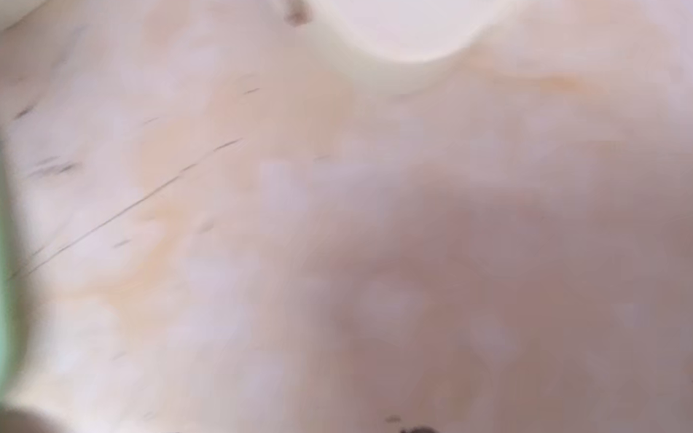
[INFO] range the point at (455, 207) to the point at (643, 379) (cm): 7.7
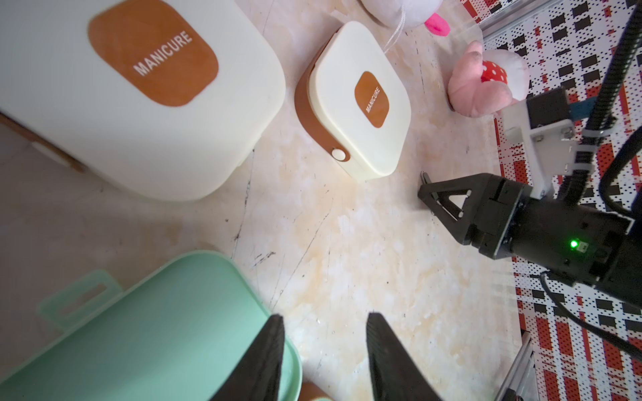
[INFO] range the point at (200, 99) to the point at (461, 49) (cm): 52.4
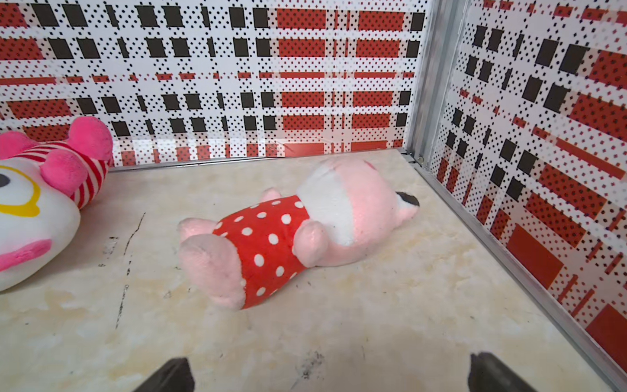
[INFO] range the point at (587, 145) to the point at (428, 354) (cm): 22.1
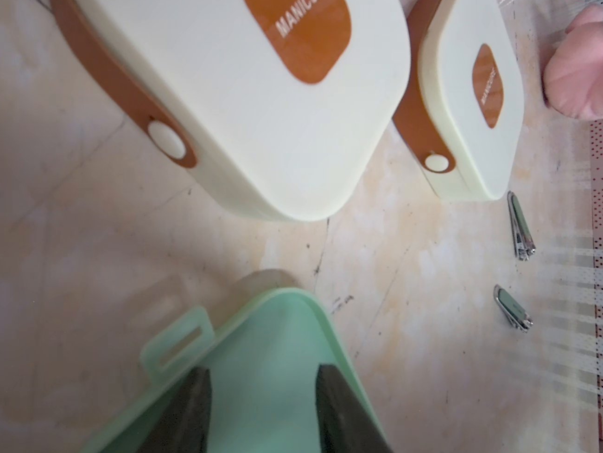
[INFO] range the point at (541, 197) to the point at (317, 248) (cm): 33.5
